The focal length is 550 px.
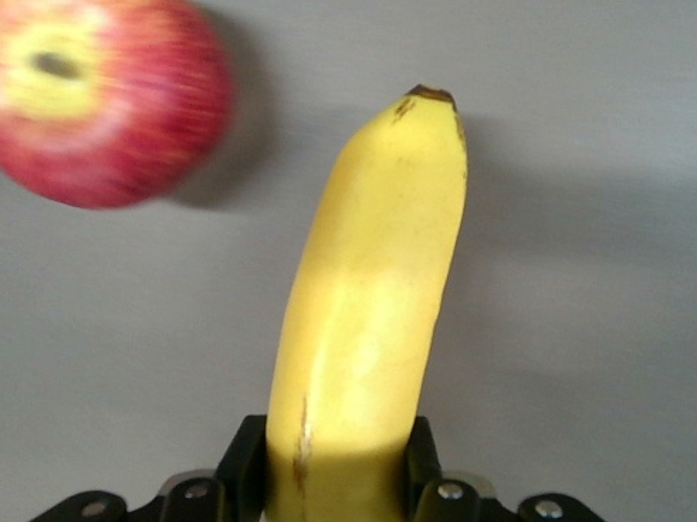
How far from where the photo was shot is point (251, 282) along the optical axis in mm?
218

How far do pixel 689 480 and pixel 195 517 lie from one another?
20.3cm

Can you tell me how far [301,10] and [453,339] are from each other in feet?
0.444

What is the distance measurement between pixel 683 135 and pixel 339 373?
0.511 feet

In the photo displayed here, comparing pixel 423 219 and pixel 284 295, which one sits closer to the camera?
pixel 423 219

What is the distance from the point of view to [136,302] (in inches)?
8.87

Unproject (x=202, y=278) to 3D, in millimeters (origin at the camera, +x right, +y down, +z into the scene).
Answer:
(-58, 7, 220)

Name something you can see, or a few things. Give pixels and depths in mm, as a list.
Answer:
- banana (365, 297): 128 mm
- streaked apple (88, 74): 146 mm

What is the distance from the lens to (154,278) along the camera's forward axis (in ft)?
0.730

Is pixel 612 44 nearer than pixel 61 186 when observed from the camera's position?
No

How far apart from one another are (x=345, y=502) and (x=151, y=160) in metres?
0.104

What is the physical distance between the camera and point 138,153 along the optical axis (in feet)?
0.500

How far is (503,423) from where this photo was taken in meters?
0.220

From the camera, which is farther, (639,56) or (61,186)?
(639,56)

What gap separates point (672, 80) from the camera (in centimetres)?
18.9

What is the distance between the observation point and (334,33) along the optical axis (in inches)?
7.78

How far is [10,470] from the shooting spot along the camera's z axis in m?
0.246

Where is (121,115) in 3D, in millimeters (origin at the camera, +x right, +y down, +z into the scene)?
(-60, -39, 148)
